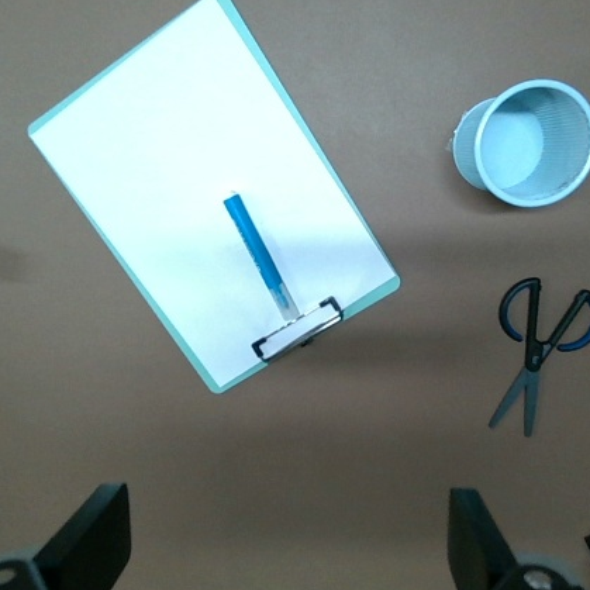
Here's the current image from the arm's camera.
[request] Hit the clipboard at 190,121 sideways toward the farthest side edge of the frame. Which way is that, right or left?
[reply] right
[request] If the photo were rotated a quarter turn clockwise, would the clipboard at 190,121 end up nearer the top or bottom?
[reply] top
